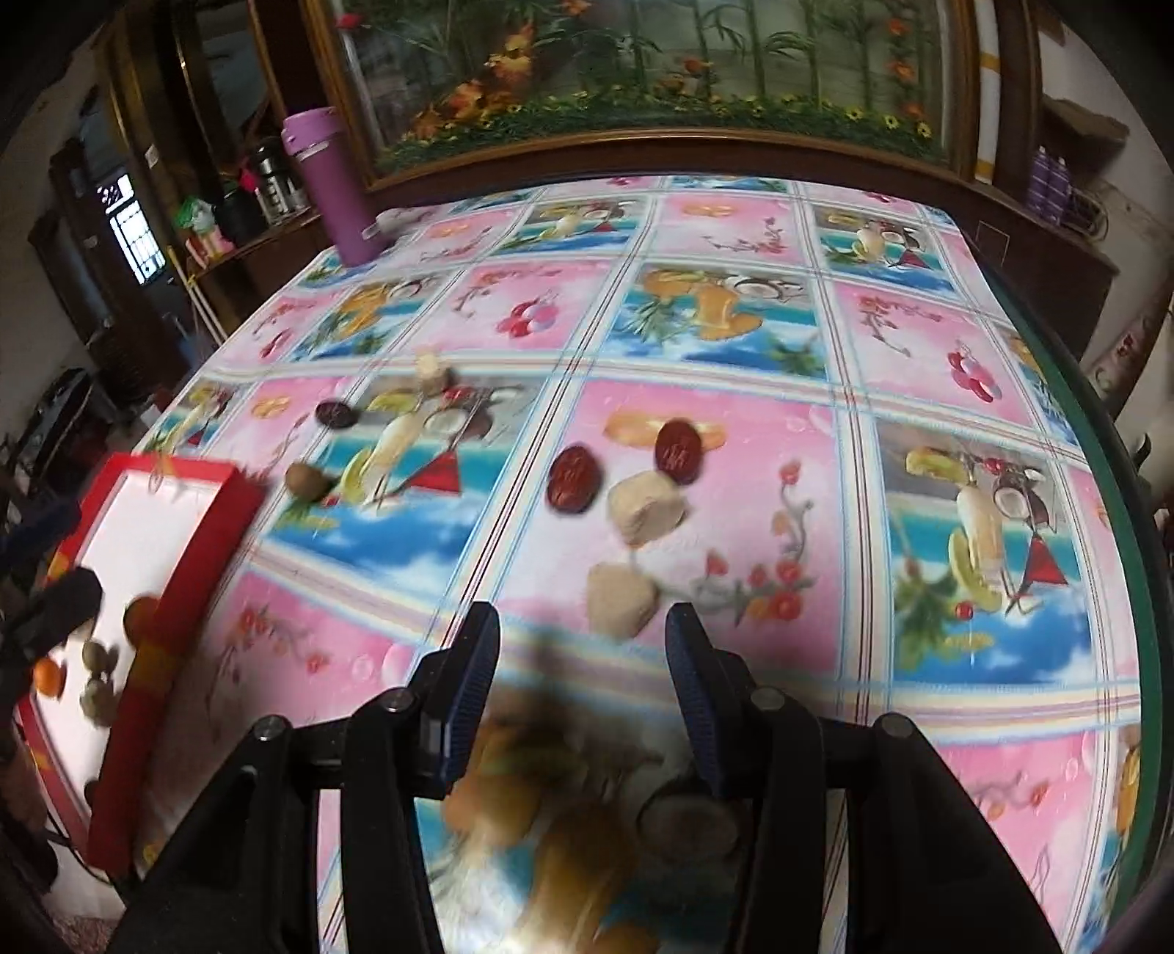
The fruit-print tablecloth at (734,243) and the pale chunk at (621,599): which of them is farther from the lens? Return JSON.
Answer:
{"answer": "fruit-print tablecloth"}
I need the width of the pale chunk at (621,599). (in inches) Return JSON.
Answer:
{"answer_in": 1.0}
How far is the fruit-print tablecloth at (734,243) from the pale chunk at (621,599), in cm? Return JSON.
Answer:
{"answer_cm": 31.4}
